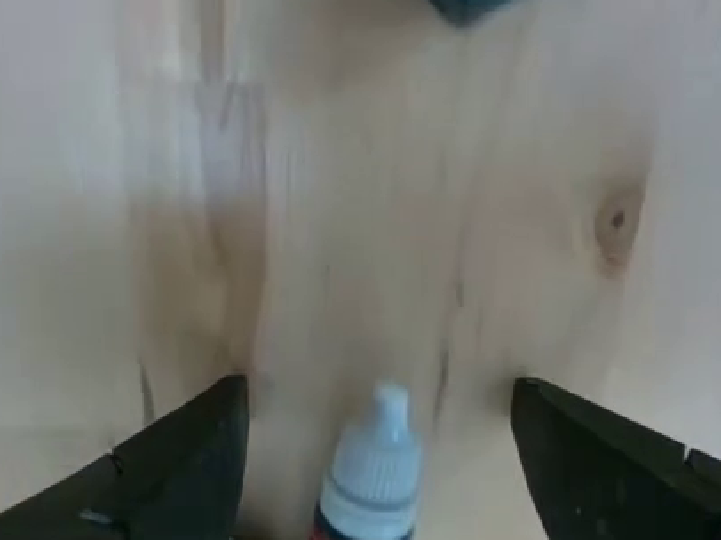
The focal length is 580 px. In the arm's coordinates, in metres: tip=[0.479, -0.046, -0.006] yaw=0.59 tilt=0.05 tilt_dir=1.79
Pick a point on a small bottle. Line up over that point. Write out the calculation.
Small bottle: at (368, 501)
Going straight down, the gripper lands at: (395, 410)
Offset right in the image ~ -0.005 m
Offset up in the image ~ -0.013 m
Image right, in the arm's axes = (cos(yaw), sin(yaw)) = (cos(0.59), sin(0.59)) = (0.831, 0.556)
Image up, in the arm's axes = (-sin(yaw), cos(yaw)) = (-0.556, 0.831)
Move = offset right * image right + offset up * image up = -0.005 * (0.831, 0.556) + (-0.013) * (-0.556, 0.831) = (0.003, -0.014) m
Goal = tip + move = (0.479, -0.046) + (0.003, -0.014) = (0.482, -0.060) m
Length of the move = sqrt(0.003**2 + (-0.014)**2) = 0.014 m
Lined up before the move (within 0.02 m)? 0.014 < 0.02, so yes
